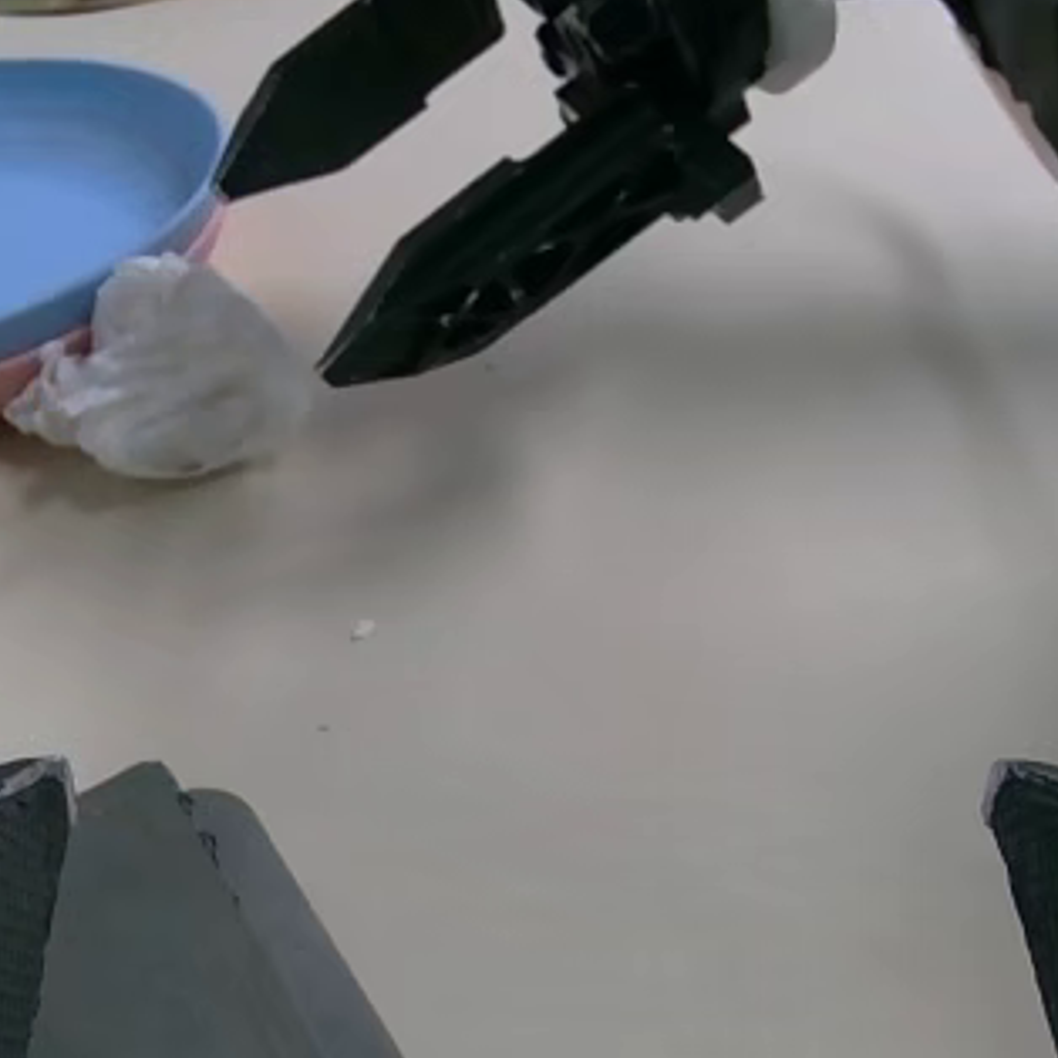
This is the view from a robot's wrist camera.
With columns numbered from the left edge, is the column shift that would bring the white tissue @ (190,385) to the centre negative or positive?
positive
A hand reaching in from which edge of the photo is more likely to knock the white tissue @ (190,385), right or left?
left
